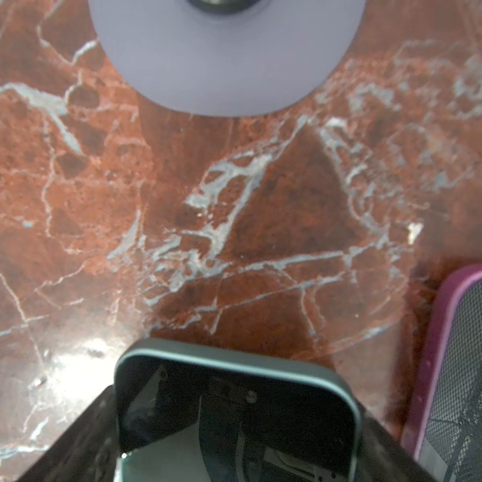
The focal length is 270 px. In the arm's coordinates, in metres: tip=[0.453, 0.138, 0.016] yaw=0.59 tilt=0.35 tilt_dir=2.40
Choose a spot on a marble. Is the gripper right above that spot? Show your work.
Marble: at (64, 221)
Going straight down, the gripper lands at: (219, 389)
Offset right in the image ~ -0.053 m
Offset up in the image ~ 0.057 m
Image right, in the arm's axes = (cos(yaw), sin(yaw)) = (cos(0.59), sin(0.59)) = (0.831, 0.556)
Image up, in the arm's axes = (-sin(yaw), cos(yaw)) = (-0.556, 0.831)
Move = offset right * image right + offset up * image up = -0.053 * (0.831, 0.556) + 0.057 * (-0.556, 0.831) = (-0.076, 0.018) m
New position = tip + move = (0.453, 0.138) + (-0.076, 0.018) = (0.377, 0.156) m
Length of the move = sqrt((-0.076)**2 + 0.018**2) = 0.078 m
Lined up (within 0.02 m)? 0.078 >= 0.02, so no
